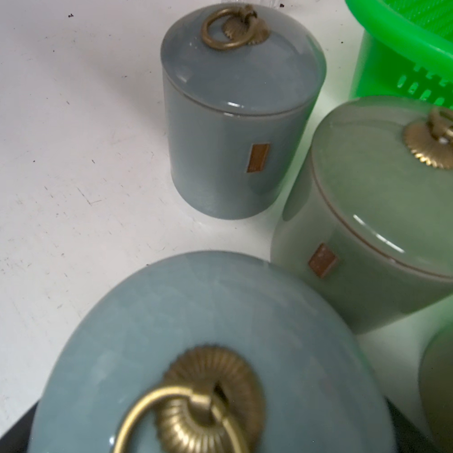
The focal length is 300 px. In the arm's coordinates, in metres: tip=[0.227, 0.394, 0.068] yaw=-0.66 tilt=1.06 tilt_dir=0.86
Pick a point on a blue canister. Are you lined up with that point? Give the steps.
Blue canister: pixel (198, 346)
Where the gripper would land if lowered straight down: (211, 388)
Offset right in the picture: about -0.007 m
Offset up in the picture: about 0.002 m
Picture right, in the arm's axes = (cos(yaw), sin(yaw)) = (cos(-0.66), sin(-0.66)) = (0.790, -0.613)
Picture up, in the arm's axes = (-sin(yaw), cos(yaw)) = (0.613, 0.790)
Move = offset right * picture right + offset up * picture up = -0.007 * (0.790, -0.613) + 0.002 * (0.613, 0.790) = (-0.004, 0.006) m
Goal = tip + move = (0.227, 0.394) + (-0.004, 0.006) = (0.223, 0.400) m
Length of the move = sqrt((-0.004)^2 + 0.006^2) = 0.007 m
Lined up (within 0.02 m)? 0.007 < 0.02, so yes
